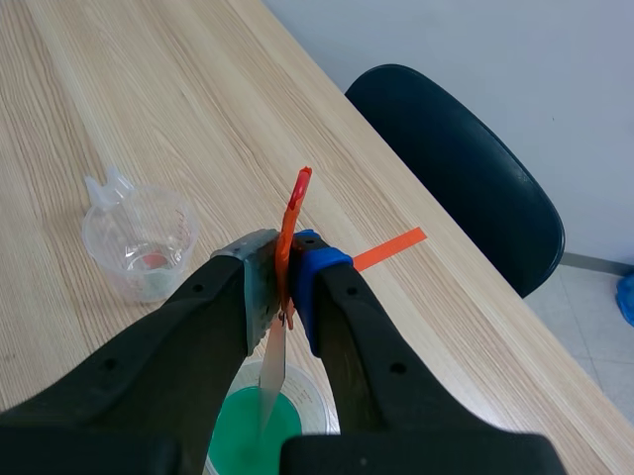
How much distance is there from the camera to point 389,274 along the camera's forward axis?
484mm

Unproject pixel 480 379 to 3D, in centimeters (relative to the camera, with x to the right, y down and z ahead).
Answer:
(18.0, 16.5, 43.9)

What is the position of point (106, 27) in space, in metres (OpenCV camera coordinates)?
(-0.334, -0.322, 0.591)

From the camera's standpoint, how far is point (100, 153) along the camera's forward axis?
465mm

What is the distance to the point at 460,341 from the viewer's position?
458mm

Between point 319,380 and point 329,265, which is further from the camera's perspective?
point 319,380

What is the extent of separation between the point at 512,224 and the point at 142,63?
58.8 centimetres

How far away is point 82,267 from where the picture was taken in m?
0.386

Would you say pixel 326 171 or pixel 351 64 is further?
pixel 351 64

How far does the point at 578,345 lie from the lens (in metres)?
1.403

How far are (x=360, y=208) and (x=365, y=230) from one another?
36mm

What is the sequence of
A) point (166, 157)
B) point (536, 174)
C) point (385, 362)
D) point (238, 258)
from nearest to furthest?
1. point (385, 362)
2. point (238, 258)
3. point (166, 157)
4. point (536, 174)

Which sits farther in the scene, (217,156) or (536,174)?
(536,174)

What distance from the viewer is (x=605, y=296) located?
1584 mm

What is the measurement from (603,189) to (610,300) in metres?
0.598

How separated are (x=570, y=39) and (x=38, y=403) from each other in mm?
1098

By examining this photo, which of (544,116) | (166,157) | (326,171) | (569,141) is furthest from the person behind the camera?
(569,141)

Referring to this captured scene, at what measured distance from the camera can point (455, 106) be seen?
603 millimetres

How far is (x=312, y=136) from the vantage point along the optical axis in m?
0.583

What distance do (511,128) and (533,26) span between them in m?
0.282

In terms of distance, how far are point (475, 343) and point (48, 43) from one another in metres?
0.704

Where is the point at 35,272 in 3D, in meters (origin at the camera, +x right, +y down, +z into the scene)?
(-0.279, 0.036, 0.371)

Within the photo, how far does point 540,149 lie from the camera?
1119mm
